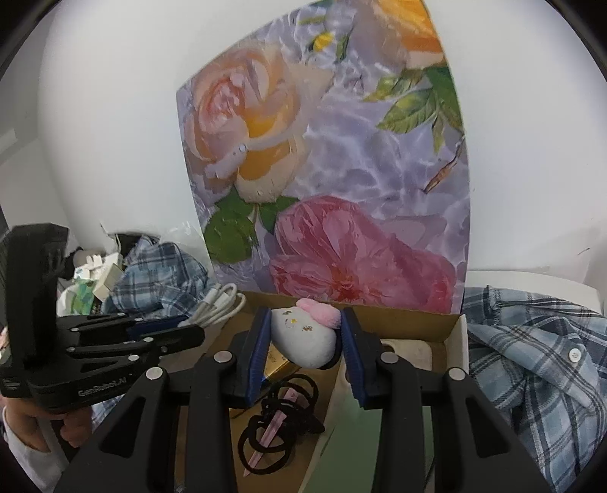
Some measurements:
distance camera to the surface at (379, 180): 5.9 inches
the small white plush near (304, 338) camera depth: 4.0 inches
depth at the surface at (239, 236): 9.7 inches
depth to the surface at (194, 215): 14.2 inches
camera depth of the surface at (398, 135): 5.1 inches
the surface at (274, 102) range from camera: 6.5 inches
